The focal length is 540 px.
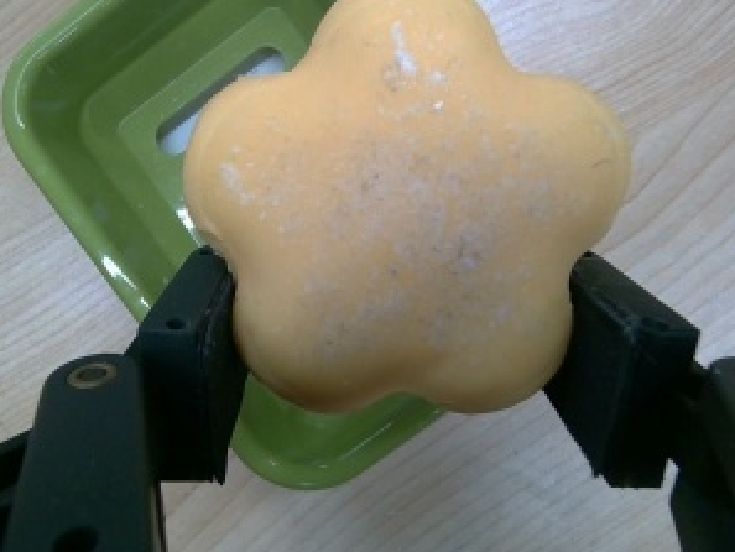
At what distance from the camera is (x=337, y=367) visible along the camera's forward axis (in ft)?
0.26

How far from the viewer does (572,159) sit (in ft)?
0.25

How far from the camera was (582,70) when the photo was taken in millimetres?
159

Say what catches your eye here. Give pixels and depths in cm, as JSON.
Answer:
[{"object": "green soap dish", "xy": [92, 134], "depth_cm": 13.9}, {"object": "flower-shaped orange soap bar", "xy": [404, 196], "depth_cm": 7.5}]

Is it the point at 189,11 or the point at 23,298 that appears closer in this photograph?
the point at 189,11

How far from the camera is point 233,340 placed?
0.280 feet

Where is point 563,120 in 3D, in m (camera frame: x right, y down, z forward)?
(0.027, -0.022, 0.077)

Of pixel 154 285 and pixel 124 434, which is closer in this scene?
pixel 124 434

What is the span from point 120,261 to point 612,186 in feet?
0.33

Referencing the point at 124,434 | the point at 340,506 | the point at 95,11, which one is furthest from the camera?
the point at 340,506

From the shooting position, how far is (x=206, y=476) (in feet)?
0.25

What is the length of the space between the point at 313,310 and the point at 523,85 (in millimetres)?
44

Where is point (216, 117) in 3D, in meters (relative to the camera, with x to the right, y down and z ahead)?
(-0.022, -0.023, 0.078)

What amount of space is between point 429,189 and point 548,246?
0.02 meters

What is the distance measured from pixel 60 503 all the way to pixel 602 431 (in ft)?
0.23

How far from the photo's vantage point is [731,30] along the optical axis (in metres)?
0.16

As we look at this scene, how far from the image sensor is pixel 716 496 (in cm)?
6.9

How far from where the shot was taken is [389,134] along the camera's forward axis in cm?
7.5
